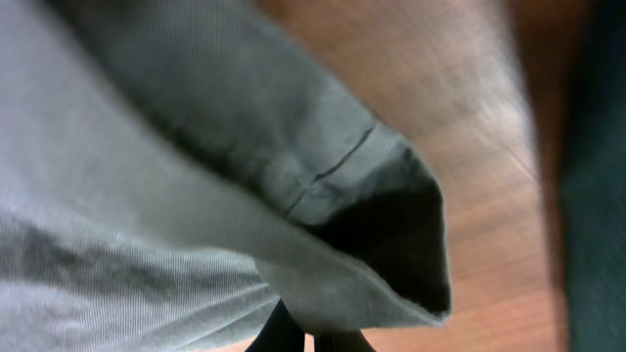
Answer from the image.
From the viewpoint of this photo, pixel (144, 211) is three inches away.
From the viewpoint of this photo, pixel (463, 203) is three inches away.
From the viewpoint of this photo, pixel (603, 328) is four inches away.
